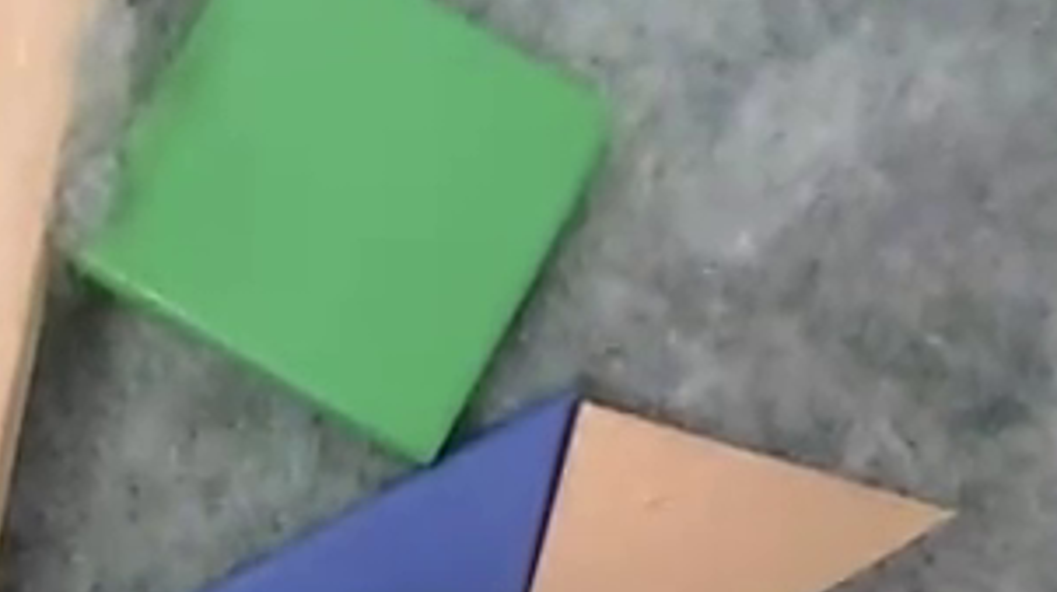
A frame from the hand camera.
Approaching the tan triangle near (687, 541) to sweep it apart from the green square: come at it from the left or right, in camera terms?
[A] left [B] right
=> [A]
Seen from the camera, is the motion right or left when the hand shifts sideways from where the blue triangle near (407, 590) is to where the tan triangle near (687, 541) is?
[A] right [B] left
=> [A]
